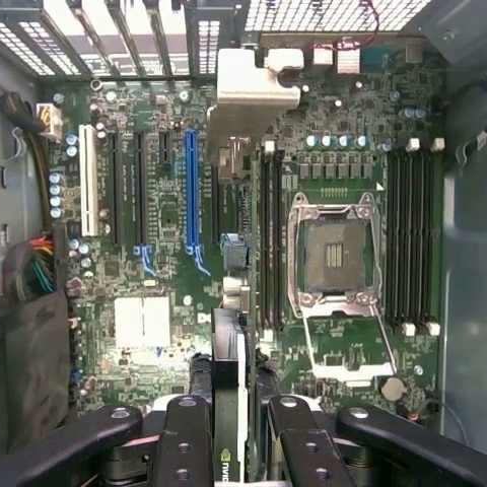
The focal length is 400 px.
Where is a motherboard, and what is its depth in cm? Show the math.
Location: (336, 205)
Edge pixels: (69, 233), (439, 232)
Size in pixels = √((439 - 69)² + (233 - 232)²) = 370 px
Actual size ≈ 30.3 cm
Depth = focal length · actual size / size in pixels = 400 · 30.3 / 370 = 32.8 cm
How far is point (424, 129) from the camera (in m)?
0.323
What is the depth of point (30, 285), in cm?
27.4
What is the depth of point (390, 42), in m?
0.296
